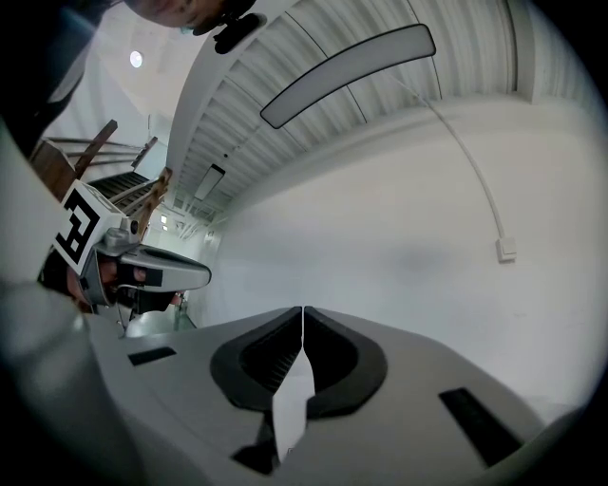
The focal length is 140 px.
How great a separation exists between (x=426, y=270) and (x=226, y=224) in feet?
8.978

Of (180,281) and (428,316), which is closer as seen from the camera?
(180,281)

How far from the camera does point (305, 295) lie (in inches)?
33.59

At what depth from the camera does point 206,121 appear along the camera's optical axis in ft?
3.834

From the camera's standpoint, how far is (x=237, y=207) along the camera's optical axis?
230.0 centimetres

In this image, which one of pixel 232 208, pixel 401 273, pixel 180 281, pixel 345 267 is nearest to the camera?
pixel 180 281

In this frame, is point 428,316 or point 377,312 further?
point 377,312

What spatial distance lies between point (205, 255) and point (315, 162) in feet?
9.001

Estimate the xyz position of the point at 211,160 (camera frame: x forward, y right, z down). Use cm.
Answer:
(179.6, -140.5, -118.6)

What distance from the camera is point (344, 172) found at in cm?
100.6

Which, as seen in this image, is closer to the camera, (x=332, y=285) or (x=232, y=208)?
(x=332, y=285)

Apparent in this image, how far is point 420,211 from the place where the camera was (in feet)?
1.928

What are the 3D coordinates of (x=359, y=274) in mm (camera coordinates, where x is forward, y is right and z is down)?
(690, 277, 178)

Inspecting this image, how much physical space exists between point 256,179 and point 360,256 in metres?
2.077

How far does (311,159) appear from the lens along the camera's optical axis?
53.86 inches

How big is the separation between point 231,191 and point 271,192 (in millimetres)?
1396

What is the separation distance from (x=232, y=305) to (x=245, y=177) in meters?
1.876

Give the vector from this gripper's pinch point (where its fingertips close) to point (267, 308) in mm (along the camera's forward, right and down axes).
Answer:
(917, -277, 480)

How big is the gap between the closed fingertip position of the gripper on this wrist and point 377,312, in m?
0.637

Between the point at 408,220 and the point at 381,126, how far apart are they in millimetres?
893

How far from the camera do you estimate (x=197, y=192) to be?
2103 mm

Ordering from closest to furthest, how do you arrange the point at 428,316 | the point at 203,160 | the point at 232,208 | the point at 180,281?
the point at 180,281 → the point at 428,316 → the point at 203,160 → the point at 232,208

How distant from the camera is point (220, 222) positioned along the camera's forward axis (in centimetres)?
270.0

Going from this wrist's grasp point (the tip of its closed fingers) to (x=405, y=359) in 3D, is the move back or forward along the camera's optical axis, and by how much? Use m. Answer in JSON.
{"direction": "back", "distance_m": 0.061}

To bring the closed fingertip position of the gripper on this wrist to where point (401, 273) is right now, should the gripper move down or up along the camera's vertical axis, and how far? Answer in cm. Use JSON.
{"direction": "down", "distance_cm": 10.1}

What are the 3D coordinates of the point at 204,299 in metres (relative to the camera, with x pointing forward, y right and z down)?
(1.984, -1.632, 0.984)

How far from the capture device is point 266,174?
201.1 centimetres
